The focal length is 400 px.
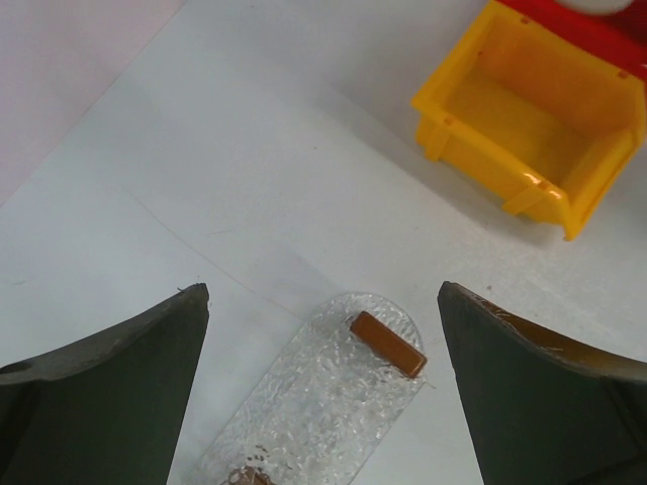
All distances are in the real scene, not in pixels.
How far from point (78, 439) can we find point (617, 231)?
0.435 m

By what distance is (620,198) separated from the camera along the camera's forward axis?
37.1cm

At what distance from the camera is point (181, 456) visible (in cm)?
36.1

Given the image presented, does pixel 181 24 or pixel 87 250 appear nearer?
pixel 87 250

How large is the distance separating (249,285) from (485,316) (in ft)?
0.979

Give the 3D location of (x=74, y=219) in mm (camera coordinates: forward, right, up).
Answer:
(413, -266, 27)

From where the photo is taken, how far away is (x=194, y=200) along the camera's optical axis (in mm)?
406

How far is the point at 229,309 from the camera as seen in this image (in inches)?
15.05

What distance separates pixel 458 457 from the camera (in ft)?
1.123

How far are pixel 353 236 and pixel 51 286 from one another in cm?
31.3

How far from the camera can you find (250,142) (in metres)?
0.413

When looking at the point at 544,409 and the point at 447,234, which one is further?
the point at 447,234

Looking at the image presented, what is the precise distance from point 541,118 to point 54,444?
17.45 inches

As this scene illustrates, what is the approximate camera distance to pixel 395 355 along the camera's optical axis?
11.15 inches

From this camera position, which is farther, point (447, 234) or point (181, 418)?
point (447, 234)

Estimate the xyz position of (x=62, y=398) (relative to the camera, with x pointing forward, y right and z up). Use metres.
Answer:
(0.067, -0.046, -0.026)

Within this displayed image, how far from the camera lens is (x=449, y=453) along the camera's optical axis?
343mm
